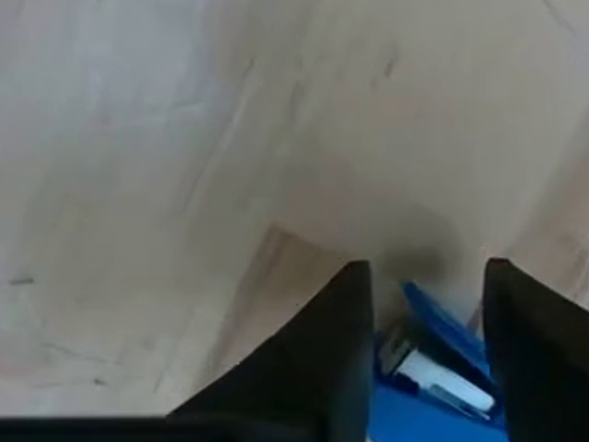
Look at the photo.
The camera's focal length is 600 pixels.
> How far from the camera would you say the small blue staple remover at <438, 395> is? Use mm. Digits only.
105
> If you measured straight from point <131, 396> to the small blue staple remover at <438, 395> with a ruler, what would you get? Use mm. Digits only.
56
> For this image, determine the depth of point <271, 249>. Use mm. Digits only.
109
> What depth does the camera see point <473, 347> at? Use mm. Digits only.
106
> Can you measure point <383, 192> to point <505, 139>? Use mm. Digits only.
24
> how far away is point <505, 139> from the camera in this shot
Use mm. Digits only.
105
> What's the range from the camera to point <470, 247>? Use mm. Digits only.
111
